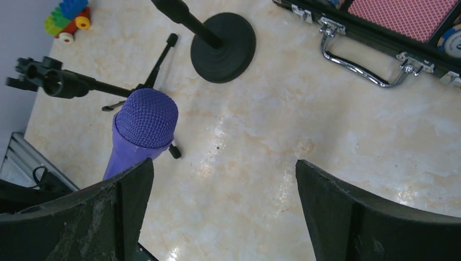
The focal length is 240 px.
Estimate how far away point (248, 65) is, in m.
0.351
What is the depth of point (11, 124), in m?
0.634
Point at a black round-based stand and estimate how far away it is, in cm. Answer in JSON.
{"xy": [223, 47], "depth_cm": 35.6}
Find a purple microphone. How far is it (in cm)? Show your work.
Position in the image: (144, 120)
Edge pixels: (112, 131), (172, 141)
Span in the image = √((172 − 112)² + (141 − 131)²) = 61 px
Real span ≈ 4.5 cm
Distance = focal length × real span ÷ span in the image = 240 × 4.5 ÷ 61 = 17.7 cm
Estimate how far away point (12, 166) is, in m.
0.630
